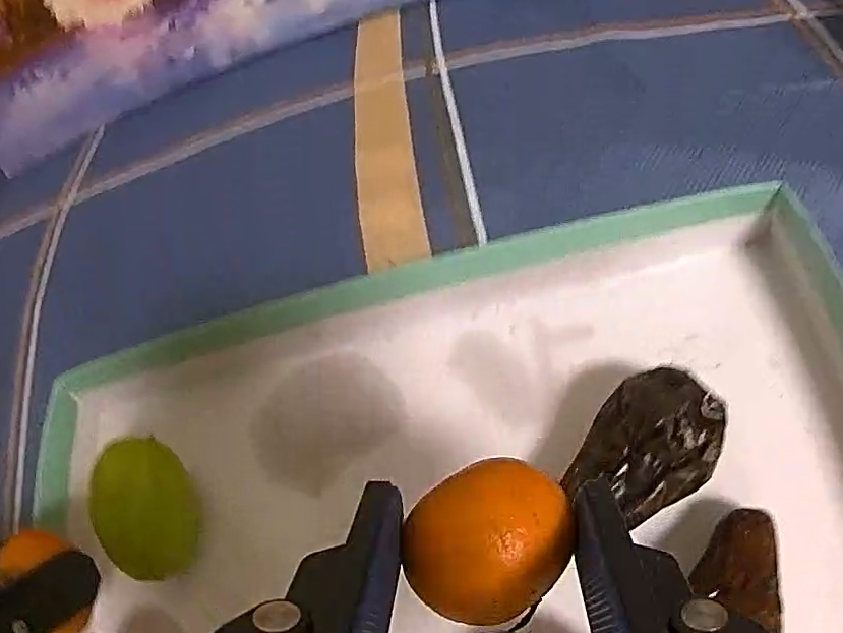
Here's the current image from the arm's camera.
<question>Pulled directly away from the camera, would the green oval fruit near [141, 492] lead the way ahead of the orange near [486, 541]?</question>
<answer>yes</answer>
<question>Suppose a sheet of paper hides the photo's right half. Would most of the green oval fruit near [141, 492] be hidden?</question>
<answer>no</answer>
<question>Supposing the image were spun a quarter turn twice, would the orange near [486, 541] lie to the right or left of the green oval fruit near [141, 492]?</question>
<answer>left</answer>
